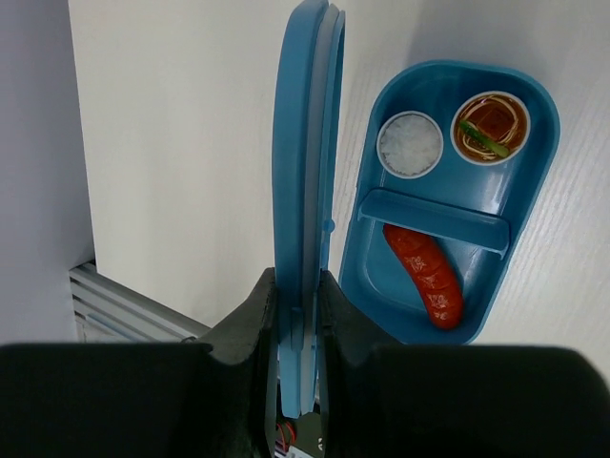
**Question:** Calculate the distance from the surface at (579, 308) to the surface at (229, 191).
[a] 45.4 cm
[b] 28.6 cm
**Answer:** b

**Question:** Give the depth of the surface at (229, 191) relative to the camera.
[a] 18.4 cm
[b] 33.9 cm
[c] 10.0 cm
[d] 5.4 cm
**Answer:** b

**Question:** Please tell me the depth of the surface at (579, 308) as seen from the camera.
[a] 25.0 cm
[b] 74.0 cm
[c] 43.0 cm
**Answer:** a

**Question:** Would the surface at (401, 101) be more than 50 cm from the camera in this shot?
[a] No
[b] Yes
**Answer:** a

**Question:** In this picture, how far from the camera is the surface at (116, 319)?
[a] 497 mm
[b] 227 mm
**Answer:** a

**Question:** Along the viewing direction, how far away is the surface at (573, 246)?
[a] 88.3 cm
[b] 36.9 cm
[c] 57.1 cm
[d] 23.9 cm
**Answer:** d

